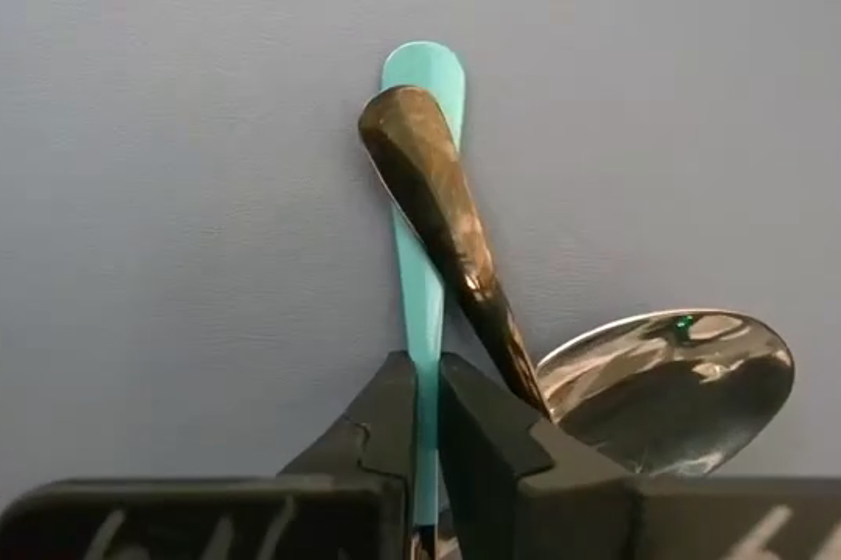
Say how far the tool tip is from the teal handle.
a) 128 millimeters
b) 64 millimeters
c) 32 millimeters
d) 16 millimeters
b

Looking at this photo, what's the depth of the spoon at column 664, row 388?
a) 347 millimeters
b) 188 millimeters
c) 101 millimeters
c

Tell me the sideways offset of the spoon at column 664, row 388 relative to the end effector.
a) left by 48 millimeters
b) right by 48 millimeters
b

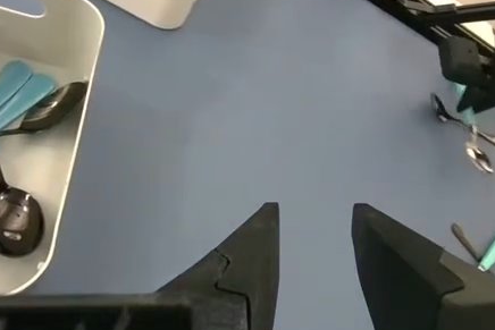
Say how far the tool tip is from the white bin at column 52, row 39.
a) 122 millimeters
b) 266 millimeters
b

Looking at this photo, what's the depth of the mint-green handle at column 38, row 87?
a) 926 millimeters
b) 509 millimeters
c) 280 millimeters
c

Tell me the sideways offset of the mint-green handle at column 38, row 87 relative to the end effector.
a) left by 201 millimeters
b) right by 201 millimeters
a

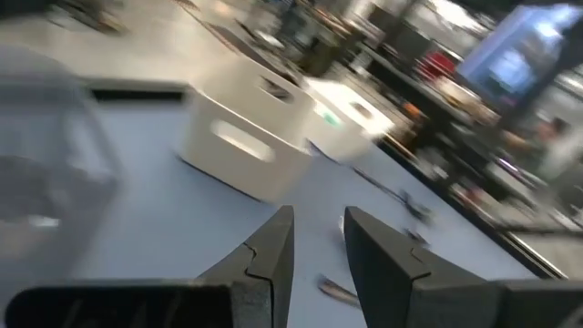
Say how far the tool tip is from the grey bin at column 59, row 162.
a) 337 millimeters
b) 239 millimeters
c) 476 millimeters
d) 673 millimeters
b

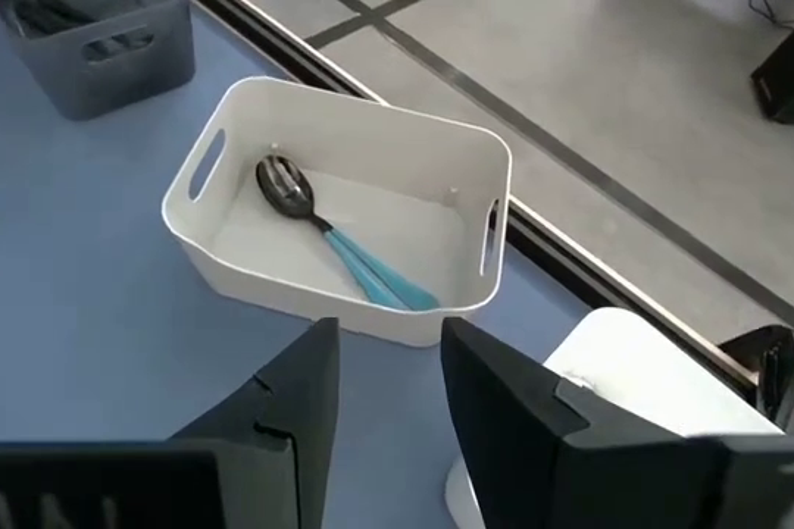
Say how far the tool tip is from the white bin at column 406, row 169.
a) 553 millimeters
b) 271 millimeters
b

